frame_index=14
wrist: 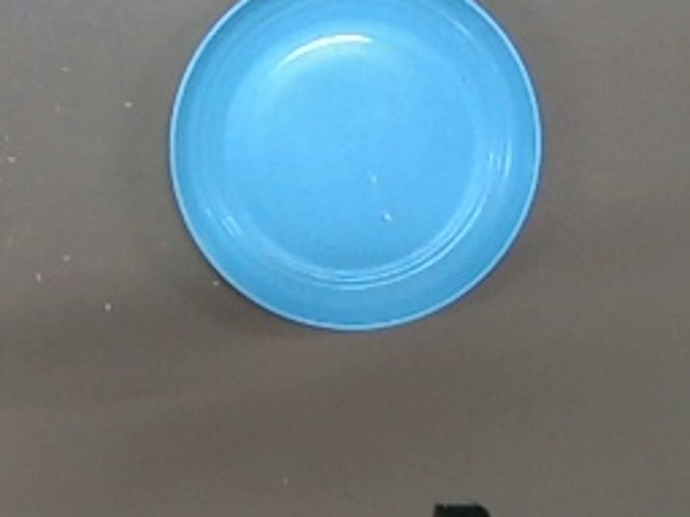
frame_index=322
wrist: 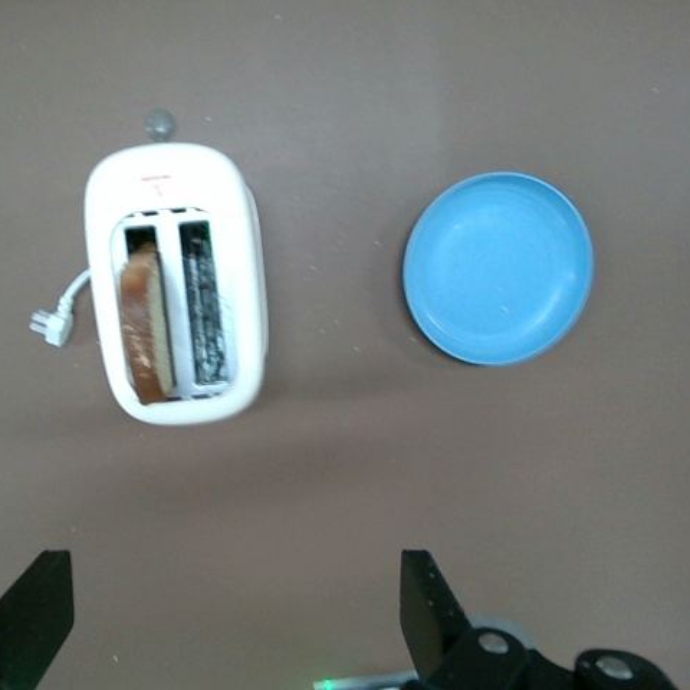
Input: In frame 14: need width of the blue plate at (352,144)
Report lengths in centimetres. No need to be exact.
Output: 20 cm, roughly.
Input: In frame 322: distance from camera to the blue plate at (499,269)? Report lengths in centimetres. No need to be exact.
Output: Somewhere near 59 cm.
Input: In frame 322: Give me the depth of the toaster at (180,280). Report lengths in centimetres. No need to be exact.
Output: Looks like 44 cm.
